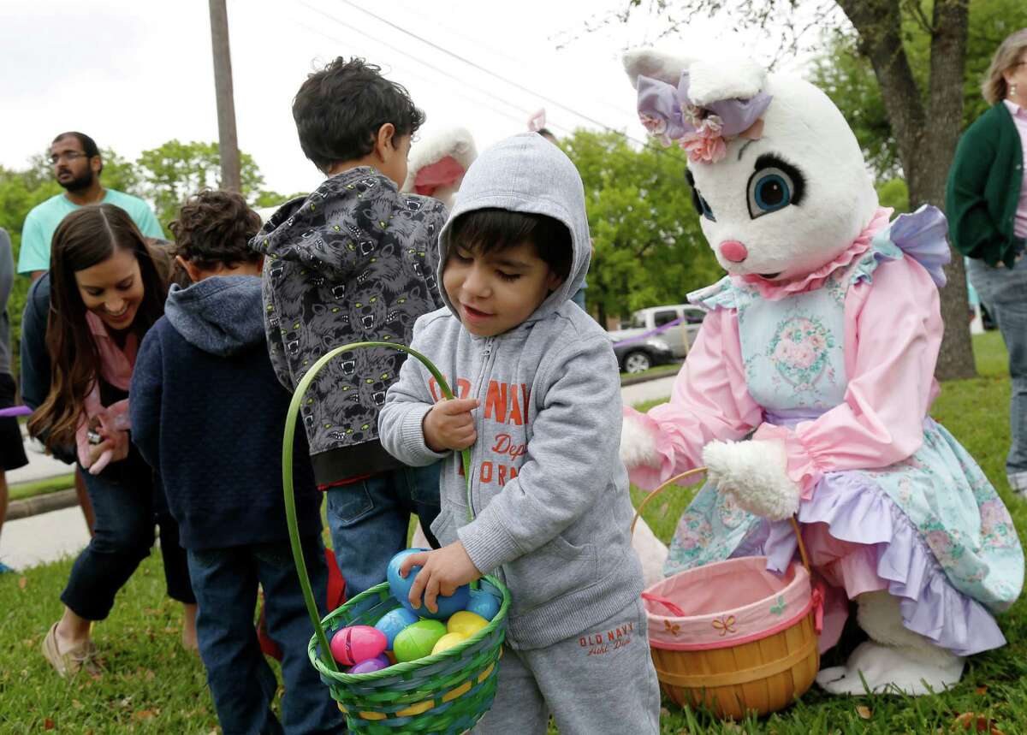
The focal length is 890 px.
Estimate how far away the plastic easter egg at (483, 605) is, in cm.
168.7
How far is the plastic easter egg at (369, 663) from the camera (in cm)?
158.2
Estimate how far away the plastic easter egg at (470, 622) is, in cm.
164.7
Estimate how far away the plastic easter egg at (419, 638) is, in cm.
162.3
